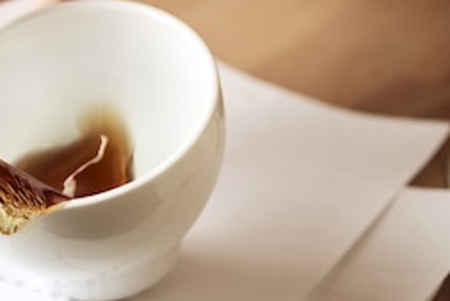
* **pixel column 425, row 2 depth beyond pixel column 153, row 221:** 169 mm.
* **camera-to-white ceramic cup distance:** 779 mm.
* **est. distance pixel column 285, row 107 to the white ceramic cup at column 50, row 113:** 107 mm.
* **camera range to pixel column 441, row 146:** 819 mm.
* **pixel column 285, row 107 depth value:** 839 mm.
